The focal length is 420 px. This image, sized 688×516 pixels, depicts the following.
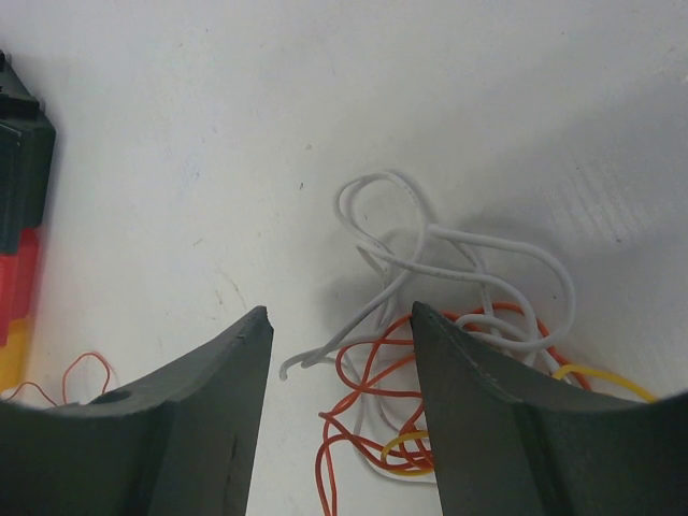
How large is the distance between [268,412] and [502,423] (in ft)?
0.553

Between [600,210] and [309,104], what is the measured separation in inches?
4.61

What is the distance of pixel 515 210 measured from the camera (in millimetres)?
129

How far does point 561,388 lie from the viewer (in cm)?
7.6

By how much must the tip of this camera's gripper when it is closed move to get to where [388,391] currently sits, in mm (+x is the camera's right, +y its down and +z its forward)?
(18, 32, 14)

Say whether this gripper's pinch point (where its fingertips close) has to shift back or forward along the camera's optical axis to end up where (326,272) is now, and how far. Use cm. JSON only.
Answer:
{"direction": "forward", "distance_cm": 3.0}

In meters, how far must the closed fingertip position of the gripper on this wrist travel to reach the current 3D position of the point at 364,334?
0.025

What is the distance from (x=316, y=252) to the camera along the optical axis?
182 mm

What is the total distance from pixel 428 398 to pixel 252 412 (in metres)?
0.052

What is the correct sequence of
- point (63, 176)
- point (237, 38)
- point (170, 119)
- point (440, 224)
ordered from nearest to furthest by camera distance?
point (440, 224) → point (237, 38) → point (170, 119) → point (63, 176)

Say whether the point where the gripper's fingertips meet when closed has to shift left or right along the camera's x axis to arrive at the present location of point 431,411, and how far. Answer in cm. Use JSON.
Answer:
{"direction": "right", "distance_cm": 2.7}

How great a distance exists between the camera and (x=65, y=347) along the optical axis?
1.261ft

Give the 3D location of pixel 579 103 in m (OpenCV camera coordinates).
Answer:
(0.065, -0.045, 0.115)

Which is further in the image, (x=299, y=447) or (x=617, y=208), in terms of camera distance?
(x=299, y=447)

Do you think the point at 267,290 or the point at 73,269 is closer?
the point at 267,290

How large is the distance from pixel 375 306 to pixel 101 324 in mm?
263

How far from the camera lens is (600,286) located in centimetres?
11.7

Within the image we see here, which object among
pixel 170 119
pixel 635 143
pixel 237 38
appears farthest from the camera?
pixel 170 119

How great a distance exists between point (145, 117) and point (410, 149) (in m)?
0.187

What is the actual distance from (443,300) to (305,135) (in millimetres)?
90

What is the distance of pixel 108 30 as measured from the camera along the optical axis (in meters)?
0.273

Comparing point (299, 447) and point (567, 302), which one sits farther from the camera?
point (299, 447)

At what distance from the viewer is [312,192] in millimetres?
180

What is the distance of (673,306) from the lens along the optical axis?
108 mm

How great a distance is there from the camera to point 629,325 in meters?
0.114

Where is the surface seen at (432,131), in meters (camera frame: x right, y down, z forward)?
(0.030, -0.045, 0.143)

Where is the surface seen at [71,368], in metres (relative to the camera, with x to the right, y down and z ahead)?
(-0.251, 0.095, 0.381)
